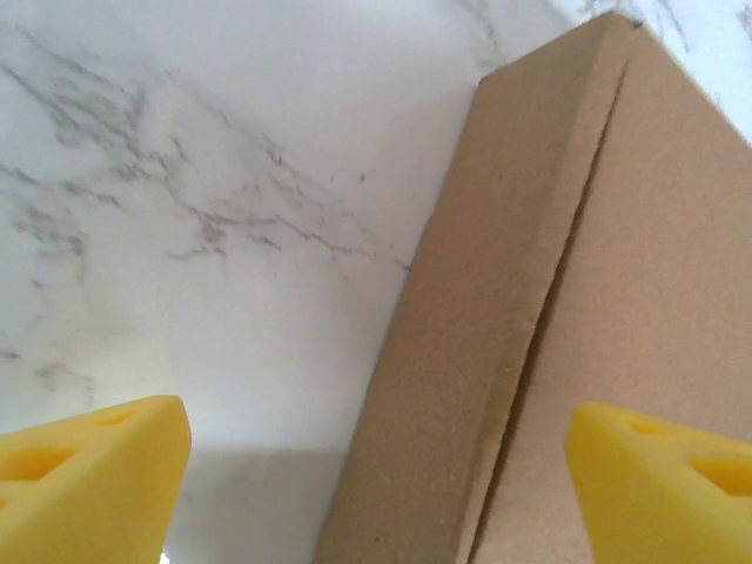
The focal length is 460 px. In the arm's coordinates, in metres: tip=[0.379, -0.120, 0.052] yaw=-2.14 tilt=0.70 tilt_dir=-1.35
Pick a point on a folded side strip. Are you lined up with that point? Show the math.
Folded side strip: pixel (470, 353)
Where the gripper would land if lowered straight down: (307, 378)
Offset right in the image ≈ 0.026 m
Offset up in the image ≈ 0.012 m
Image right, in the arm's axes = (cos(yaw), sin(yaw)) = (cos(-2.14), sin(-2.14)) = (-0.539, -0.842)
Image up, in the arm's axes = (-sin(yaw), cos(yaw)) = (0.842, -0.539)
Move = offset right * image right + offset up * image up = 0.026 * (-0.539, -0.842) + 0.012 * (0.842, -0.539) = (-0.004, -0.028) m
Goal = tip + move = (0.379, -0.120) + (-0.004, -0.028) = (0.375, -0.148) m
Distance to move = sqrt((-0.004)^2 + (-0.028)^2) = 0.028 m
Lined up (within 0.02 m)? 0.028 >= 0.02, so no
